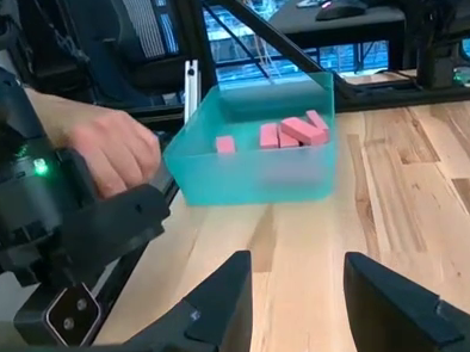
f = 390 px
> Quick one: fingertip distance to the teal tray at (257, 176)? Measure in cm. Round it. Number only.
30
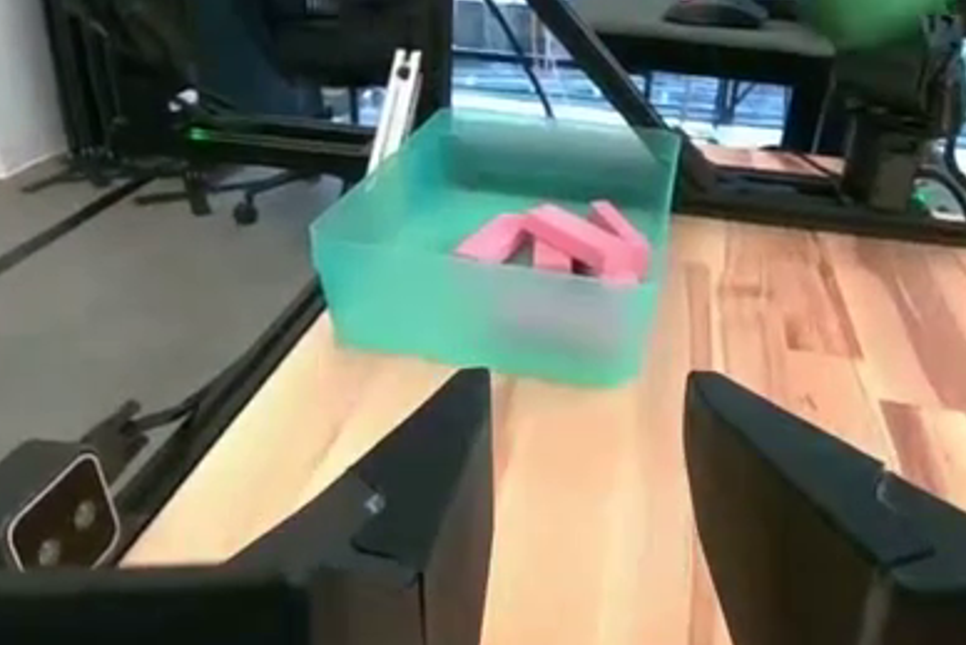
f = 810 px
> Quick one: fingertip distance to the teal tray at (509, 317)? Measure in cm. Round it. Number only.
31
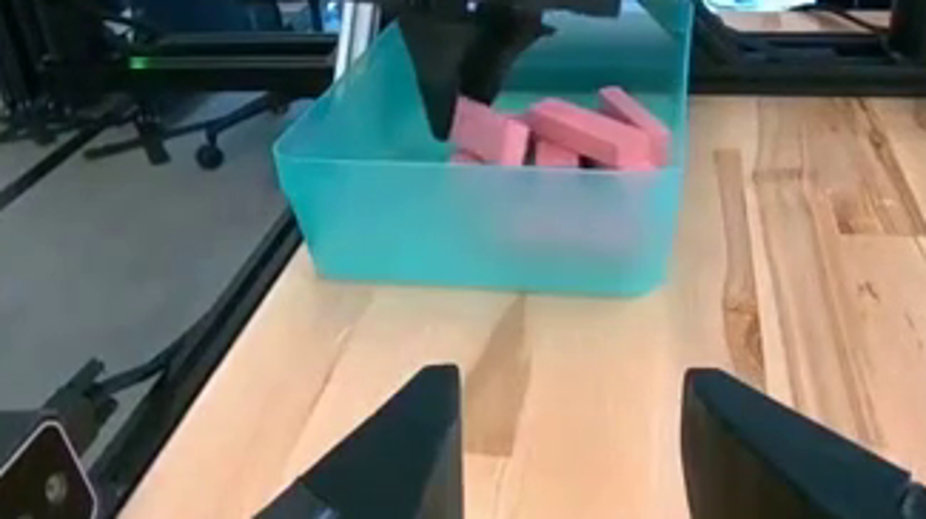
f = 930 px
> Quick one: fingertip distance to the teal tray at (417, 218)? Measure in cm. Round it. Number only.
31
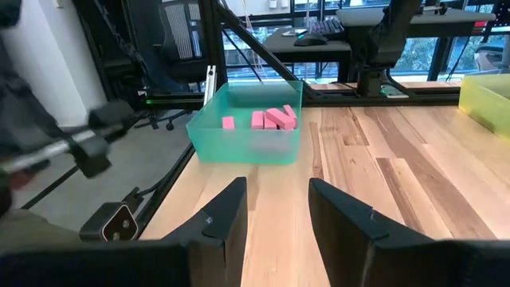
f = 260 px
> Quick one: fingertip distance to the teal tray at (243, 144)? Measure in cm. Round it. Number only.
31
